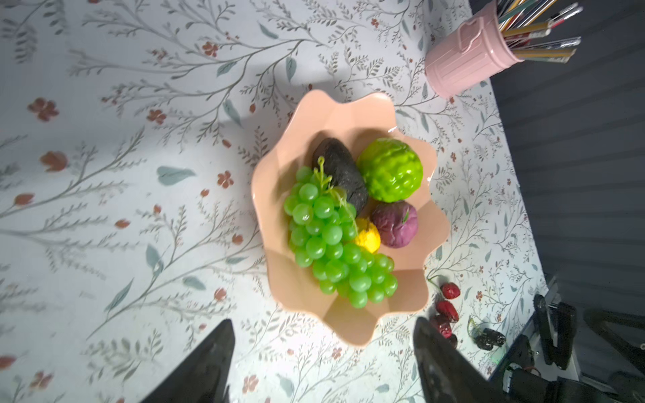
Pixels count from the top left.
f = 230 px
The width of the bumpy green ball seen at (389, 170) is 61 millimeters.
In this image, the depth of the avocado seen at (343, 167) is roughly 238 millimeters.
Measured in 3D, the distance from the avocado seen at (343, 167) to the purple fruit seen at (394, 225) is 88 millimeters.
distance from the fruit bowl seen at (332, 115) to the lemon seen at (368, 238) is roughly 134 millimeters
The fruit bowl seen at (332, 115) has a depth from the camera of 254 millimeters.
